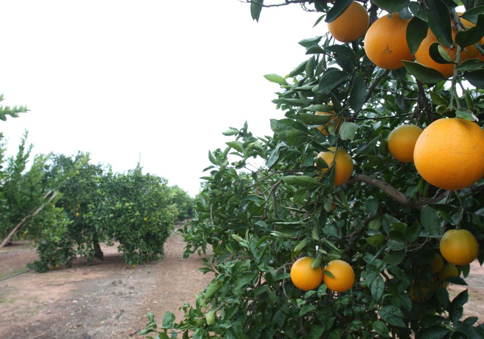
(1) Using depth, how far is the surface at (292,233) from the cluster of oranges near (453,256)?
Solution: about 298 mm
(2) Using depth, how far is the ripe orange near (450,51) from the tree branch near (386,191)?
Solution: about 334 mm
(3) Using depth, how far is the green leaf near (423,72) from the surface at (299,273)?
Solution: about 424 mm
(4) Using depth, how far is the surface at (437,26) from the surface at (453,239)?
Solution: about 425 mm
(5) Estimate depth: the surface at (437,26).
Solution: about 487 mm
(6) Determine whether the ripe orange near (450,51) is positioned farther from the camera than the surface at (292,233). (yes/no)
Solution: no
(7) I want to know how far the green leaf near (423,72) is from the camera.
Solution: about 492 mm
